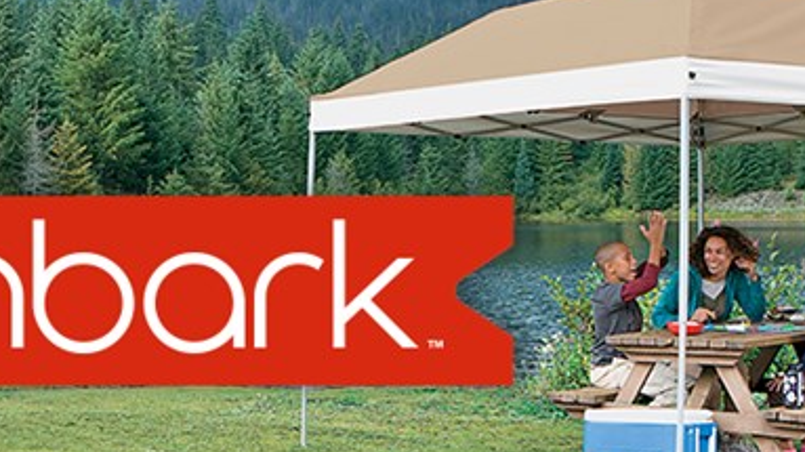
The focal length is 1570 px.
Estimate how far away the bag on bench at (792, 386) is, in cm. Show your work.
Edge pixels: (793, 364), (795, 408)
Real span ≈ 21.6 cm
Span in the image = √((795 − 793)² + (408 − 364)²) = 44 px
Depth = focal length × real span ÷ span in the image = 1570 × 21.6 ÷ 44 = 770.7 cm
